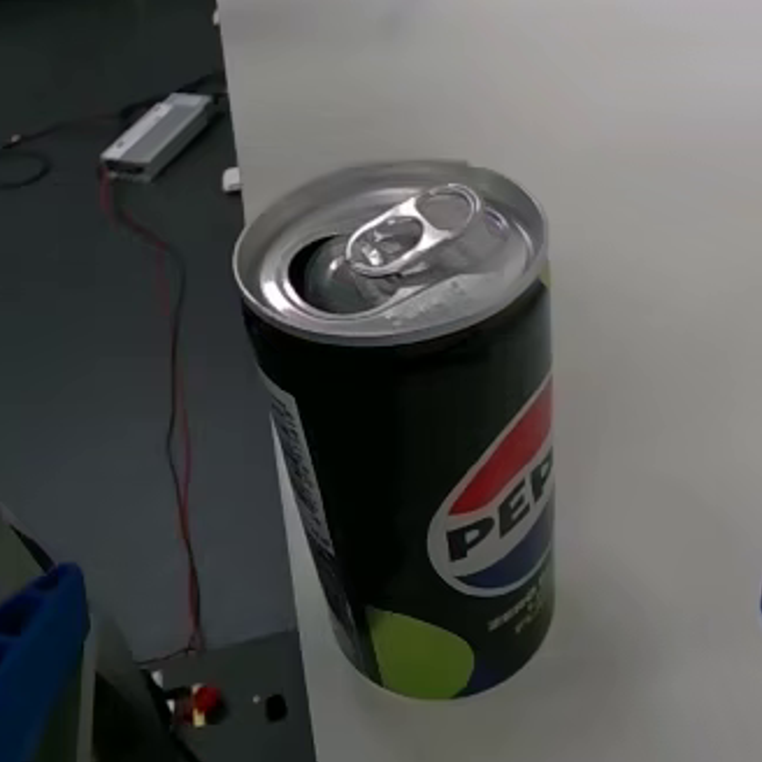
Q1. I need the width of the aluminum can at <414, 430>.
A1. 4.9 centimeters

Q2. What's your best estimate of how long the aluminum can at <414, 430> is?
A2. 11.2 centimeters

